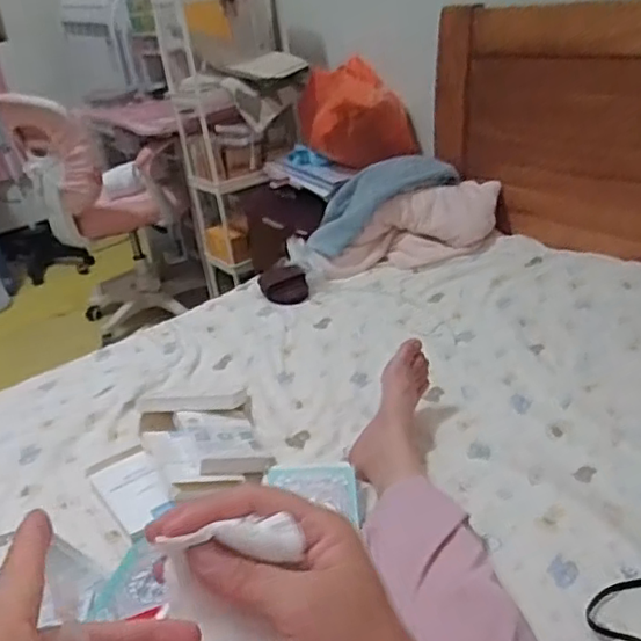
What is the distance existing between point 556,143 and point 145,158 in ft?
4.24

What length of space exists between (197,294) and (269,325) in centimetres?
113.0

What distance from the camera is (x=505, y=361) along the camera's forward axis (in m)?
1.17

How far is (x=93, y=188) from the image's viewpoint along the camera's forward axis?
2.24m

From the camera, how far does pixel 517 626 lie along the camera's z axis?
1.921 feet

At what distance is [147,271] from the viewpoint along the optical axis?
8.714 ft

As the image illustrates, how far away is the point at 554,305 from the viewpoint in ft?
4.29

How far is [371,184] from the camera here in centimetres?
165.8

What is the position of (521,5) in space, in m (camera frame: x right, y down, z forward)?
(0.420, -0.660, 1.514)

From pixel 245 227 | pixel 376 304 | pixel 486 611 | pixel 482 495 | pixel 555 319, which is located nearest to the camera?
pixel 486 611

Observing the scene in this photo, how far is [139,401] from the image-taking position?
112.3cm

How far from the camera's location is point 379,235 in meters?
1.59

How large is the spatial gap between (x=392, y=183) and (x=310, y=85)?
638 millimetres

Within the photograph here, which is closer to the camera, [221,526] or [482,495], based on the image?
[221,526]

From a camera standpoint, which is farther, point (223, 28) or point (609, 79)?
point (223, 28)

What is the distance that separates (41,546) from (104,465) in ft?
2.63

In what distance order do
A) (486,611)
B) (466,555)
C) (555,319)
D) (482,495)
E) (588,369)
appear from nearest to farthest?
(486,611) < (466,555) < (482,495) < (588,369) < (555,319)

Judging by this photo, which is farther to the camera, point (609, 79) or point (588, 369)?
point (609, 79)

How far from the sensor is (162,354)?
1.33 metres

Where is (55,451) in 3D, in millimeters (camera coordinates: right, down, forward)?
(-416, 205, 1087)

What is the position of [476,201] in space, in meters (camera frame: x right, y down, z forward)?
(0.347, -0.264, 1.583)

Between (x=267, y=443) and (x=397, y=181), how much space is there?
792mm

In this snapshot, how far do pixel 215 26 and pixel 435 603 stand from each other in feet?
6.59
